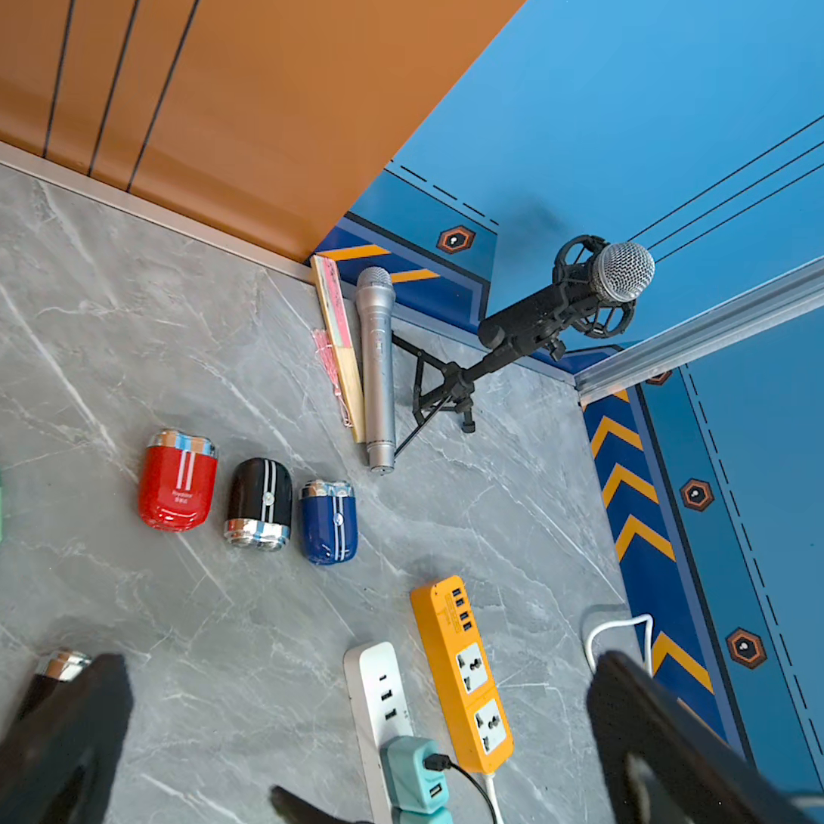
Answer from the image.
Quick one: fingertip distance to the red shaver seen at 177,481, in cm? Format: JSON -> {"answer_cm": 32.2}
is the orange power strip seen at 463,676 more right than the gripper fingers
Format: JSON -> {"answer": true}
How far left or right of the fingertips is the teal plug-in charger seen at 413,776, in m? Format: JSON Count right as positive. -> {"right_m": 0.037}
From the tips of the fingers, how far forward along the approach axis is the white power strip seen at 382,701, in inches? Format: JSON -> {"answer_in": 8.3}
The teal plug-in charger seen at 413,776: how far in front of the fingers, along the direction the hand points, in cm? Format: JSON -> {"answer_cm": 15.6}
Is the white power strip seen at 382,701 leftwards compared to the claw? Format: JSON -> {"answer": false}
